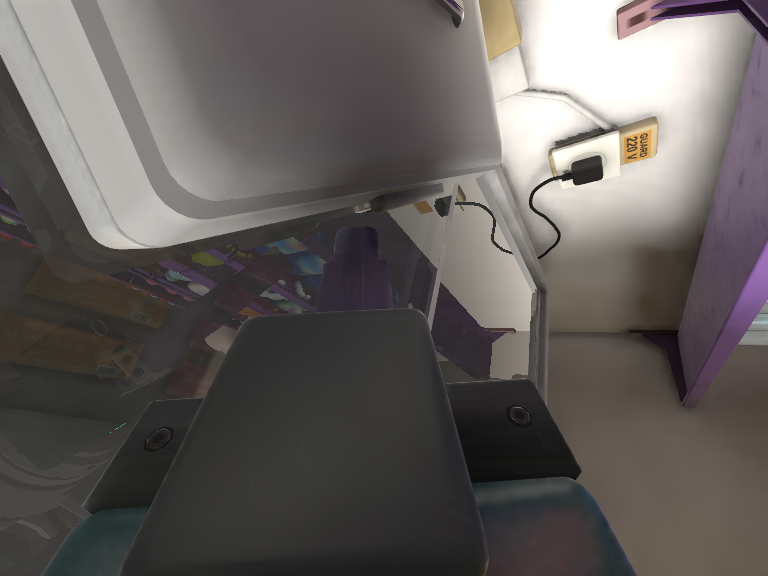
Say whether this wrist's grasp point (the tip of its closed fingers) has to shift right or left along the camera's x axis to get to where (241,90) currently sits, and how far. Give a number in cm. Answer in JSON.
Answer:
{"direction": "left", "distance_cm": 1.7}

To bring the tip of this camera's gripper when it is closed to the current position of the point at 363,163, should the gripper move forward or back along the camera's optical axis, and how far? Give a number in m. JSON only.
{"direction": "back", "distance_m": 0.067}

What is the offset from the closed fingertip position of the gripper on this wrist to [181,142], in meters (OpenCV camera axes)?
(-0.024, -0.002, -0.108)

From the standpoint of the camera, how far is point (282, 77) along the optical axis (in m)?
0.074

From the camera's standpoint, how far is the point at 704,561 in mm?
708

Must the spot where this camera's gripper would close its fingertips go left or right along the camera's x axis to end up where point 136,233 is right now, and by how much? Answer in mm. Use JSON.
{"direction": "left", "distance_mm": 42}

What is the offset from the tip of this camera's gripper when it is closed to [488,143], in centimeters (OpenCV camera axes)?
(8.4, -7.1, 3.6)

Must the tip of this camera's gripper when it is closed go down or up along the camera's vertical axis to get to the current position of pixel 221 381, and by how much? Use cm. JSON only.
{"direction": "down", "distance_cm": 3.8}

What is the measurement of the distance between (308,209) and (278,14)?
0.049m

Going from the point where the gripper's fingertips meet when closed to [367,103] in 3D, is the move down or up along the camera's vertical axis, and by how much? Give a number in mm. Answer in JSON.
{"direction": "up", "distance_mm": 36}

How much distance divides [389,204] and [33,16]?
0.107m

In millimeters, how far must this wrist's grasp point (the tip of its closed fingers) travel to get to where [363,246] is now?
26

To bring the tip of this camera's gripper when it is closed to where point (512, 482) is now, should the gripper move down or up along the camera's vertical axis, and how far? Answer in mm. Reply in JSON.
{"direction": "down", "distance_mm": 57}

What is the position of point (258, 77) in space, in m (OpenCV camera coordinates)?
(-0.029, -0.048, 0.069)

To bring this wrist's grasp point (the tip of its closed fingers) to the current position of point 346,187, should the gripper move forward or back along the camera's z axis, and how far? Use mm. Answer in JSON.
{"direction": "back", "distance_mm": 69}

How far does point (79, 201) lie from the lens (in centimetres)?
9.1

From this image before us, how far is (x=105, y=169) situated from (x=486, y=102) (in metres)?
0.216

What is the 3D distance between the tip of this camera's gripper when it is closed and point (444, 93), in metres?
0.085

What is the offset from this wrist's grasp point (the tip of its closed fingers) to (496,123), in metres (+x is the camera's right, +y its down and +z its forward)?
(0.096, -0.094, 0.055)

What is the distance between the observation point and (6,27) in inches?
2.71
